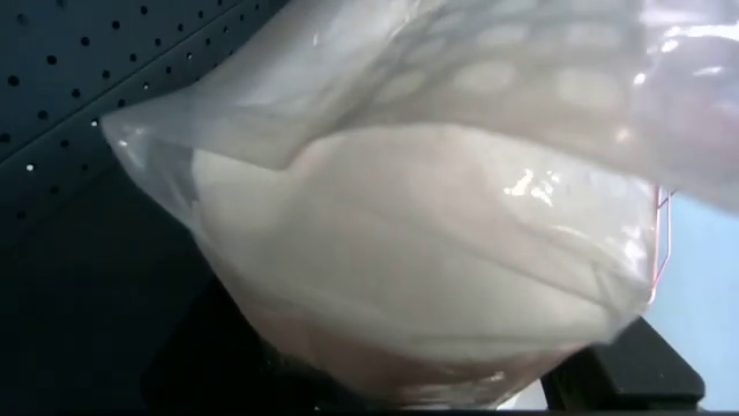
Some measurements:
the perforated back panel located at (69, 81) distance from the spot at pixel (102, 111) (inches) = 1.2
the spot at pixel (58, 362) distance from the spot at pixel (136, 306) (inches) = 1.9
the spot at pixel (126, 21) distance from the spot at pixel (36, 286) (inches) = 7.8
the spot at pixel (67, 245) distance from the spot at pixel (20, 201) (inches) = 1.6
the perforated back panel located at (69, 81) distance from viewpoint (inches) = 10.2
the spot at pixel (136, 306) camera depth (inches) = 9.8
viewer distance to the spot at pixel (102, 111) (inches) = 11.2
